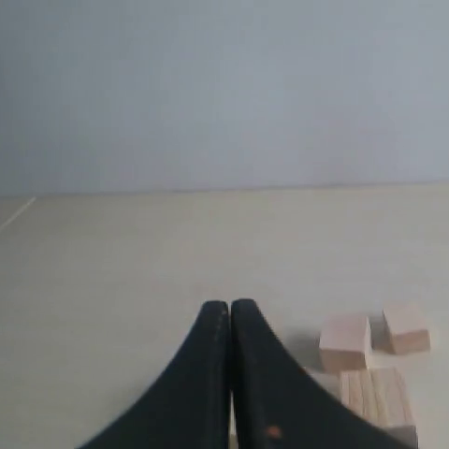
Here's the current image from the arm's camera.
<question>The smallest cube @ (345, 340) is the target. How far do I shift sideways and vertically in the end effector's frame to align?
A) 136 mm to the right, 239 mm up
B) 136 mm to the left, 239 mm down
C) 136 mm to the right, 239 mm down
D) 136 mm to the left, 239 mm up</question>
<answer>C)</answer>
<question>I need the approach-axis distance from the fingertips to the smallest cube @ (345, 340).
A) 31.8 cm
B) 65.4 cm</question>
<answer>A)</answer>
